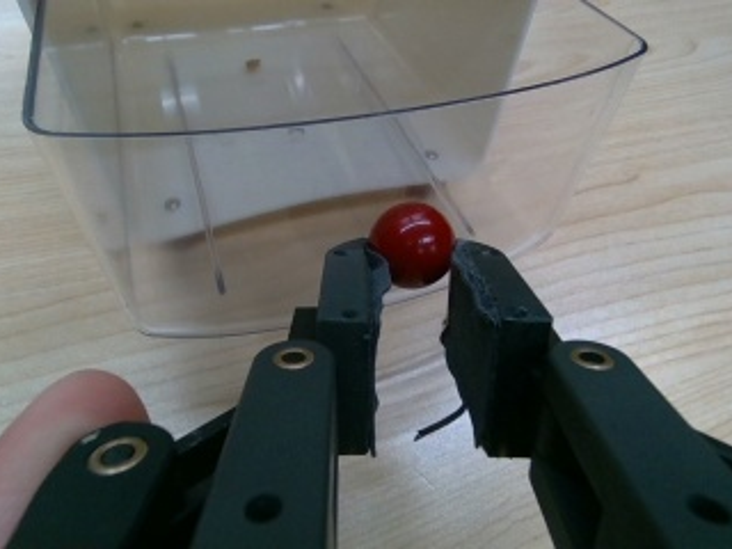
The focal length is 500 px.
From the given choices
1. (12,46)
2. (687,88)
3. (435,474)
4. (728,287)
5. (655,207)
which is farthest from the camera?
(687,88)

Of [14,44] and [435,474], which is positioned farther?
[14,44]

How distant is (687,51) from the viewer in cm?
29.6

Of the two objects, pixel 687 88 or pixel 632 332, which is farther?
pixel 687 88

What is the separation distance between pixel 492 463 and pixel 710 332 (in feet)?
0.317

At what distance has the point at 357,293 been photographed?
0.087 metres

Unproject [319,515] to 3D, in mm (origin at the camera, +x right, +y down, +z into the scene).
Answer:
(-5, 24, 49)

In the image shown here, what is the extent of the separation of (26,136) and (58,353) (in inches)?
4.33

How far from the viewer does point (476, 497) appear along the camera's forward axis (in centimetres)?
13.3

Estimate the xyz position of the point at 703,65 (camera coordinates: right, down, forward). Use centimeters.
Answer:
(19.6, -12.1, 28.8)

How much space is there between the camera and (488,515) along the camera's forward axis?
0.130m

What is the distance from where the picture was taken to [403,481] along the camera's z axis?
0.439 feet

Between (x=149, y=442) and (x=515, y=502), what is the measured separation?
107 millimetres

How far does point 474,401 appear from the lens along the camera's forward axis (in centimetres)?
8.8

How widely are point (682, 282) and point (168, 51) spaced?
267 mm

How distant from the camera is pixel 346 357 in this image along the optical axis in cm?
7.9

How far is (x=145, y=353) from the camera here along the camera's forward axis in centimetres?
14.9
